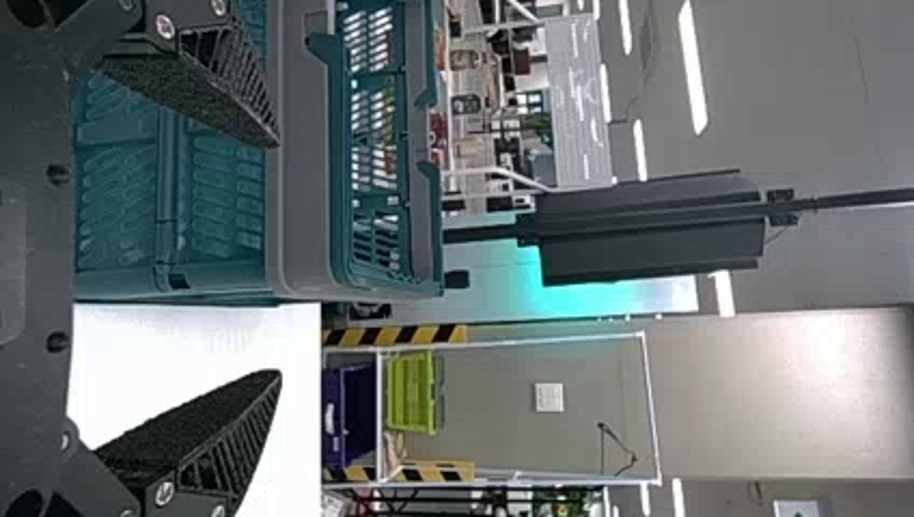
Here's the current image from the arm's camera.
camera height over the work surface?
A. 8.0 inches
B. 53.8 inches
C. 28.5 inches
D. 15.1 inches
D.
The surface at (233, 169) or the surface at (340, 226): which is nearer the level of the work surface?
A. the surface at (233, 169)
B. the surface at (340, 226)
A.
